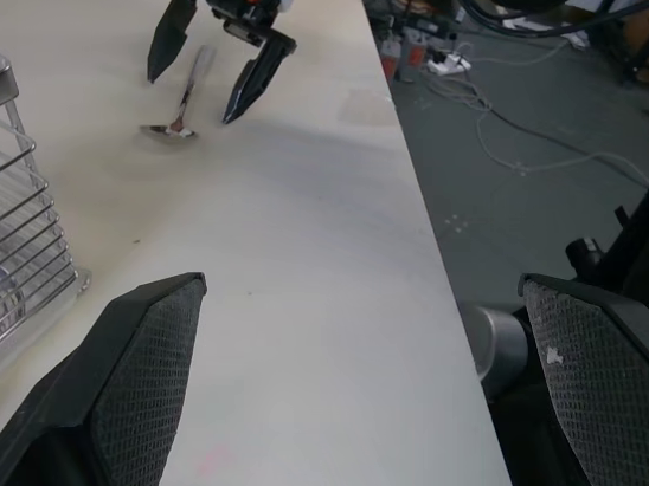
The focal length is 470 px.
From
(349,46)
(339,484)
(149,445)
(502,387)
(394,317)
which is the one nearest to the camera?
(149,445)

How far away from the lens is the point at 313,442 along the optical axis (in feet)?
0.745

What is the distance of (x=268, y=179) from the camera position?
0.343 meters

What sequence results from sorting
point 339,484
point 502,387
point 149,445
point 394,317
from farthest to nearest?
point 502,387 → point 394,317 → point 339,484 → point 149,445

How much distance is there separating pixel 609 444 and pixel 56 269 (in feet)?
0.805

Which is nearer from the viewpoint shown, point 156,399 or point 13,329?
point 156,399

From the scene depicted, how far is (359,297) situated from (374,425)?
0.260 ft

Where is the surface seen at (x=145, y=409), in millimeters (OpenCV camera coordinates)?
(-28, 26, 71)

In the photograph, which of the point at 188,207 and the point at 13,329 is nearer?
the point at 13,329

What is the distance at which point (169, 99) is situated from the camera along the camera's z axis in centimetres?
37.7

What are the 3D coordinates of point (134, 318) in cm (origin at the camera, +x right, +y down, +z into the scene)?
(-3.0, 1.2, 7.2)

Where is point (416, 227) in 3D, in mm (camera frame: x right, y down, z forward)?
(67, -11, 346)

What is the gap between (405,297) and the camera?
30.0 cm

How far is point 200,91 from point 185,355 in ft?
1.134

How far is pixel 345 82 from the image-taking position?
0.463 metres

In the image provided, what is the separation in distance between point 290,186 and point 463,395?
0.601 feet

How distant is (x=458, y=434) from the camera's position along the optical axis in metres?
0.247

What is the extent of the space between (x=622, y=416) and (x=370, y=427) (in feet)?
0.604

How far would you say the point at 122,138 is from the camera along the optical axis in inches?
13.30

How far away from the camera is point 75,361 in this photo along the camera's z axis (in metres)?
0.064

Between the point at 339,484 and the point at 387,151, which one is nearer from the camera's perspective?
the point at 339,484

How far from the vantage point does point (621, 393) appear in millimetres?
69

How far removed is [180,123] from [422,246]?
203 mm
